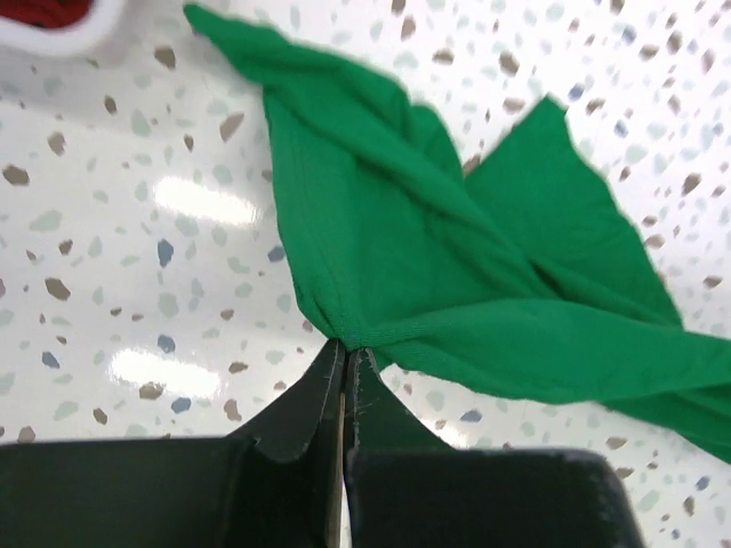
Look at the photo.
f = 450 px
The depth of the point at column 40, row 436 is 34 centimetres.
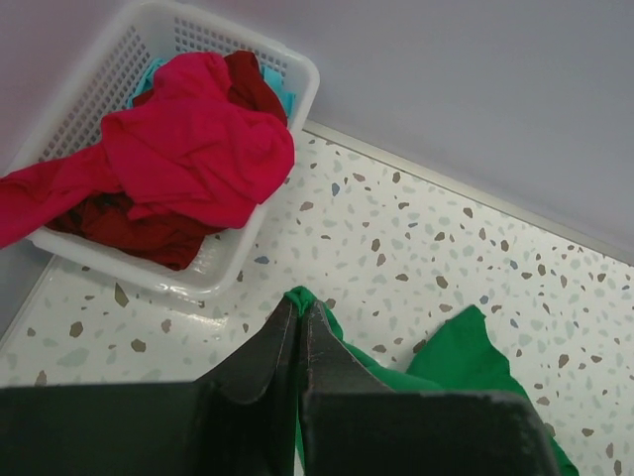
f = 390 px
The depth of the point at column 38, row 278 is 47 centimetres.
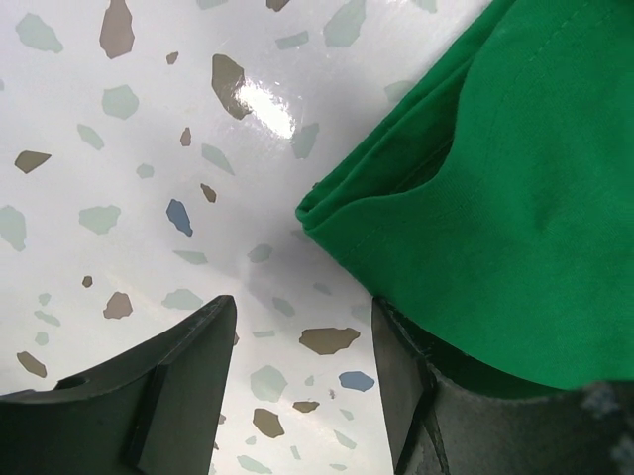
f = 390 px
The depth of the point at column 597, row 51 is 11 centimetres.
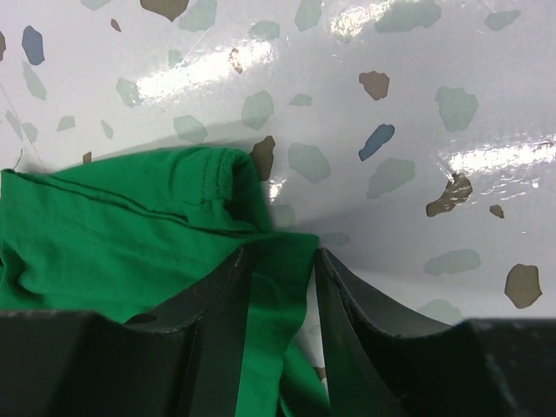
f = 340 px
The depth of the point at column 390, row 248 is 14 centimetres.
